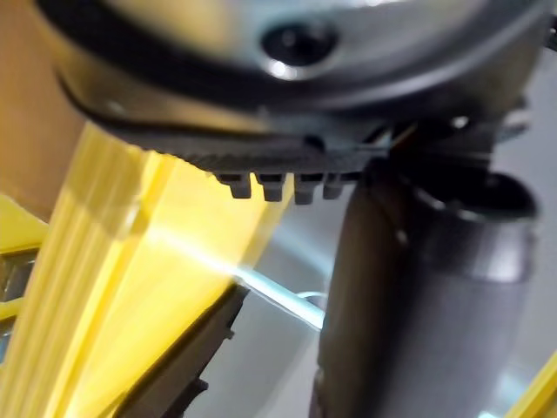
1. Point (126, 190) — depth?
0.121 meters
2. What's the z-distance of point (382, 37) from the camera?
0.041 meters
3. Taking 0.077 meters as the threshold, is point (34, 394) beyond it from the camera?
yes
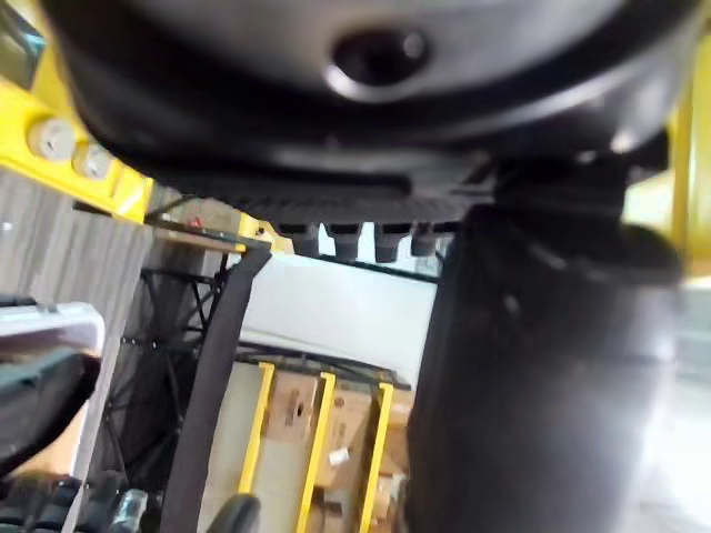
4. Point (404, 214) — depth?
0.072 meters
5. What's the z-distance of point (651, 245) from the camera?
0.046 meters
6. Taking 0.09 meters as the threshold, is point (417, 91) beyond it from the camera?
no
